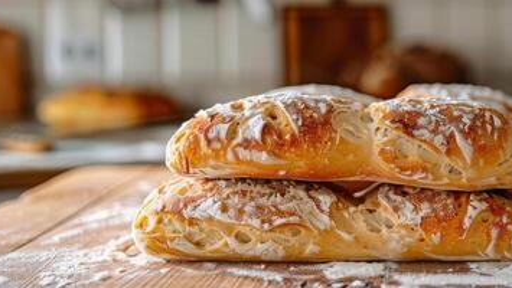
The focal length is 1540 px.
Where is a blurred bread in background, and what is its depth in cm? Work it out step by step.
Pixel: (104, 108)
Opposite edges: (38, 113), (176, 104)
Span in the image = sqrt((176 - 38)^2 + (113 - 104)^2) = 138 px
Physical span: about 23.4 cm
Distance = focal length * physical span / span in the image = 1540 * 23.4 / 138 = 261.1 cm
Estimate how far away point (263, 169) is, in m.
1.48
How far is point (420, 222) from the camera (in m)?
1.49
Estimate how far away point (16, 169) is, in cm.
225.3
